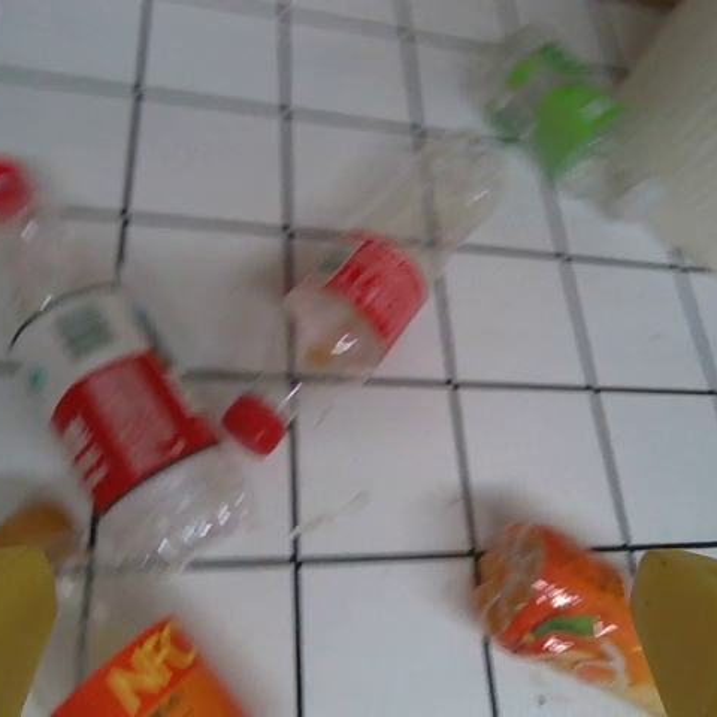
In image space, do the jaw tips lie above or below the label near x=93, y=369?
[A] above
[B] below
B
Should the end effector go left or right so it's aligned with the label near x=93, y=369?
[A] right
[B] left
B
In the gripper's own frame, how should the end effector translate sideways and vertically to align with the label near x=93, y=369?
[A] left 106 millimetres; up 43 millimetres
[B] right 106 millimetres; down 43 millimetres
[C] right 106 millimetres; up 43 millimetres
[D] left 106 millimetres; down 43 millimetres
D
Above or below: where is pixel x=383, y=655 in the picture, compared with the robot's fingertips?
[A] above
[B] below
B
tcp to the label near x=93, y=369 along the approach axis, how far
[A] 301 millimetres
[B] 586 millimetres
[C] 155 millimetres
C
